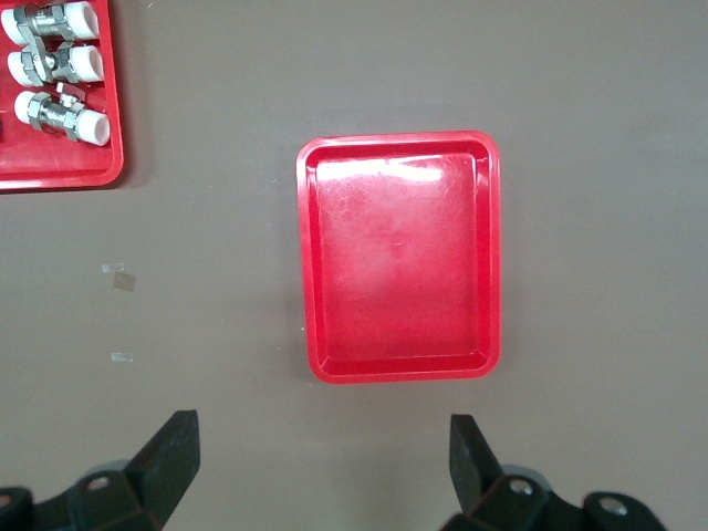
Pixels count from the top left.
Q1. Edge to edge, how wide is the red tray (millimetres)? Tell me briefly.
A1. 267 millimetres or so.

Q2. What's the distance to the red tray from the camera position (millimetres)? Answer in a sentence.
A2. Its depth is about 601 millimetres.

